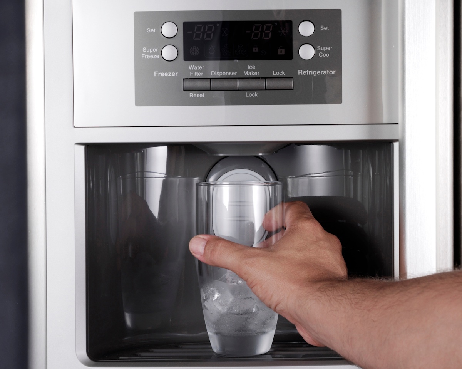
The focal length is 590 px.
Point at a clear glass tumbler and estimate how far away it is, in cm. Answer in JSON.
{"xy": [226, 286], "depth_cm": 47.8}
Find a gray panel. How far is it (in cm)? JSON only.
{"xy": [296, 68], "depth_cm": 45.9}
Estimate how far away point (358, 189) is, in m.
0.497
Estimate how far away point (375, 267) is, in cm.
49.0
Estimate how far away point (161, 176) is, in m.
0.510
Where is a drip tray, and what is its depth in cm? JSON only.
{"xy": [208, 353], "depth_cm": 48.8}
